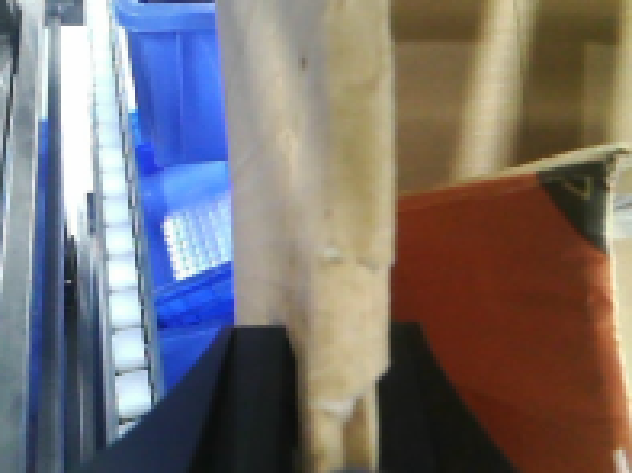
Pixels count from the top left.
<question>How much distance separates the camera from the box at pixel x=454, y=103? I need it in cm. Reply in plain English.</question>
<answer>Its depth is about 30.1 cm.</answer>
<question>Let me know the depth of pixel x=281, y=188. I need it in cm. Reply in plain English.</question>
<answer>Its depth is about 11.1 cm.</answer>
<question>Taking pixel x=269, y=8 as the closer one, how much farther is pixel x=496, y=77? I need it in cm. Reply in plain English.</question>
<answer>About 19.6 cm.</answer>
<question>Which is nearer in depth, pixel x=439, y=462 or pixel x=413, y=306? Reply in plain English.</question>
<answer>Looks like pixel x=439, y=462.</answer>
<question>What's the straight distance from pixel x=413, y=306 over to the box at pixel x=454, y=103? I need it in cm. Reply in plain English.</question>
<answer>My estimate is 13.8 cm.</answer>
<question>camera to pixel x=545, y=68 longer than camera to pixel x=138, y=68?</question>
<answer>No</answer>
